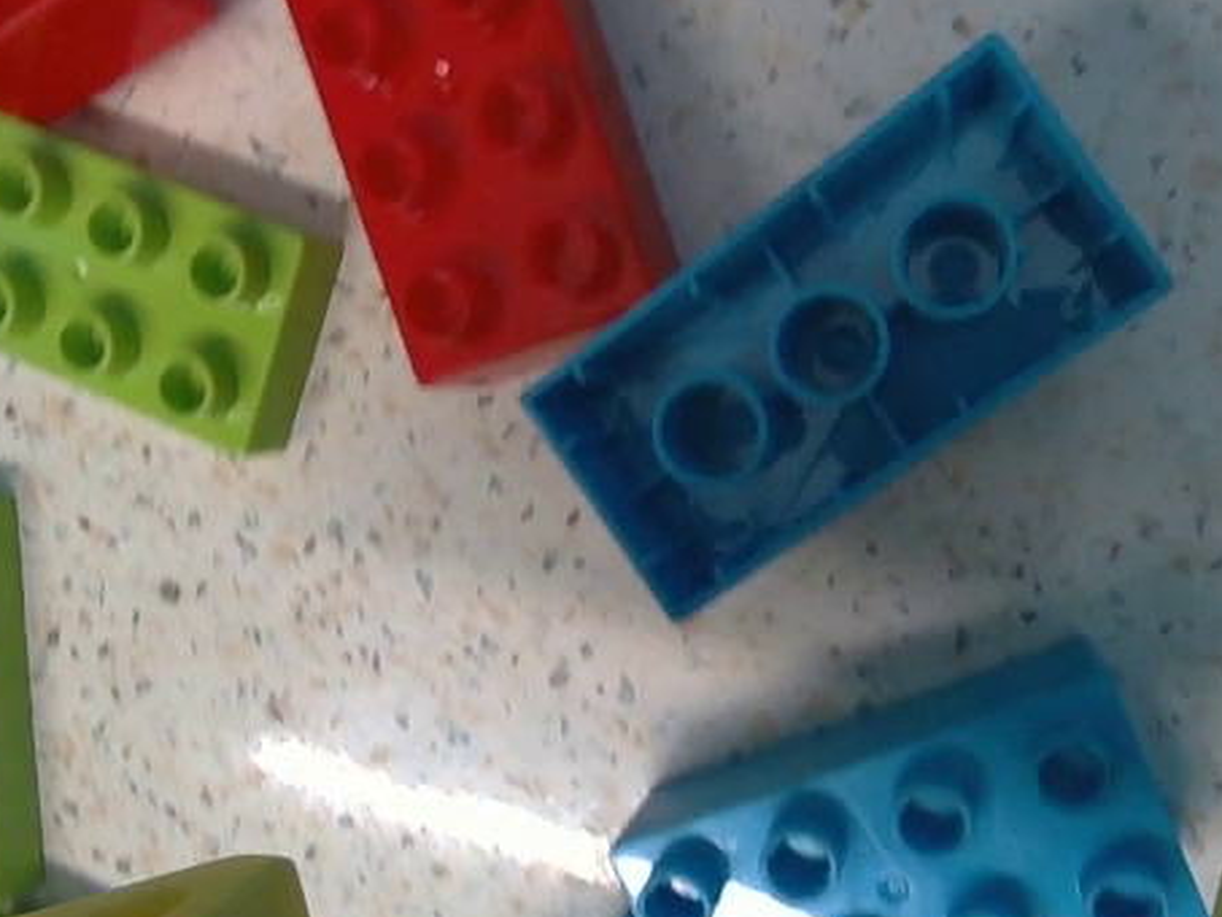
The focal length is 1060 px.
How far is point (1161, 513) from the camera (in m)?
0.130
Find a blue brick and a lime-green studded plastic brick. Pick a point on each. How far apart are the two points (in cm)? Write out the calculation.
Blue brick: at (948, 260), depth ≈ 11.7 cm
Lime-green studded plastic brick: at (176, 303), depth ≈ 14.0 cm
Gap in the image plane ≈ 9.8 cm
Depth gap = 14.0 - 11.7 = 2.3 cm
Total distance = √(gap in the image plane² + depth gap²) = √(9.8² + 2.3²) = 10.1 cm
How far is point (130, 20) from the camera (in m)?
0.133
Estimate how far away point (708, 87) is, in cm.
13.4
